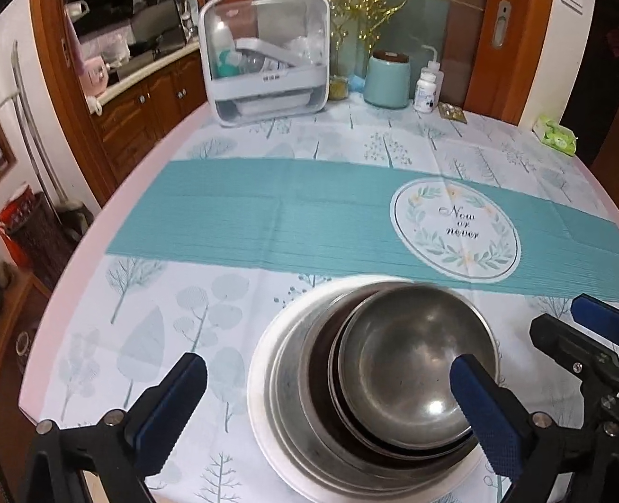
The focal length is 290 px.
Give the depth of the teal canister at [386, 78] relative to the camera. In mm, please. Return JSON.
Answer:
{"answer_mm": 571}
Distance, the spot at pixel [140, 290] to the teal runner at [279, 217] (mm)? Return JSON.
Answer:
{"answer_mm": 198}
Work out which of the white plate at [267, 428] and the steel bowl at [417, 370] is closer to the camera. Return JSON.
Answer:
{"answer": "steel bowl"}
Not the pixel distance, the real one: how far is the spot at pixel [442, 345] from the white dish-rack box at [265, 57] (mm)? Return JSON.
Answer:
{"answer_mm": 550}
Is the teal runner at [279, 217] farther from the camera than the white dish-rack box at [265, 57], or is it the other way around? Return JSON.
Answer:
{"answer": "white dish-rack box"}
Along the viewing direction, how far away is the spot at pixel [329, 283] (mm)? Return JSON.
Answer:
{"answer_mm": 285}
